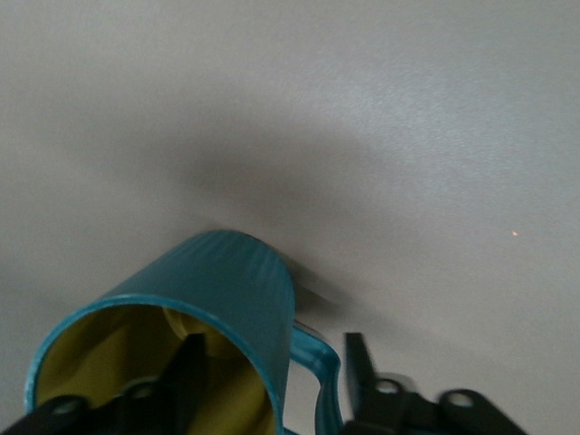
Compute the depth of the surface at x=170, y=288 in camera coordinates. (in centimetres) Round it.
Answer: 13 cm
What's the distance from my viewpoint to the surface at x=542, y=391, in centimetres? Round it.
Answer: 21 cm
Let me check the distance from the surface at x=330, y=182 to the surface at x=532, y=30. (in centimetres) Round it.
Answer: 12 cm
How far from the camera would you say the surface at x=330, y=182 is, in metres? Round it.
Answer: 0.20 m
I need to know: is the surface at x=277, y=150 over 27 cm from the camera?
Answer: No
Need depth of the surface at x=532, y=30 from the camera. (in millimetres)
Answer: 172 mm
